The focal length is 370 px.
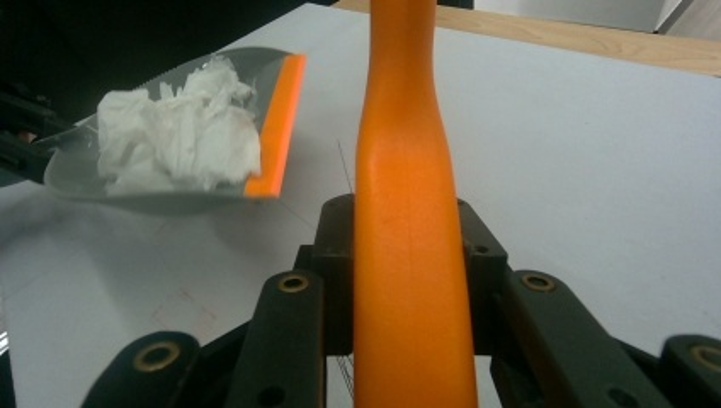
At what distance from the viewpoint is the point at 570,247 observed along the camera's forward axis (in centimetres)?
21.7

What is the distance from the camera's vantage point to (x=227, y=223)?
0.290 meters

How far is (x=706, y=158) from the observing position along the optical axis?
23.7 cm

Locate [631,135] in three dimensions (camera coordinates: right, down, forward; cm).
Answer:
(19.7, -4.9, 26.5)

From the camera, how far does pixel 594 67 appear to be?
0.329m

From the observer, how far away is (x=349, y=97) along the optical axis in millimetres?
379

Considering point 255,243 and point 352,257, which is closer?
point 352,257

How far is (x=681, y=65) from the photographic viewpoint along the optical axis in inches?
13.08

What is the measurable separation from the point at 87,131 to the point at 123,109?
0.152ft

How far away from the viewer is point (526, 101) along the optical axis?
31.8cm

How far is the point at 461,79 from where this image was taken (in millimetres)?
362

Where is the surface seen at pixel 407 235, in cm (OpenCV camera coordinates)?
(1.0, 0.7, 7.6)

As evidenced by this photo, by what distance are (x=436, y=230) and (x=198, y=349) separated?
4.9 cm

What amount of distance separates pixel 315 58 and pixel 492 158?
27.5cm

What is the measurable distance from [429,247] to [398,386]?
1.04 inches

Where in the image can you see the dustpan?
[274,135]

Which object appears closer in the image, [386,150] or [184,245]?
[386,150]
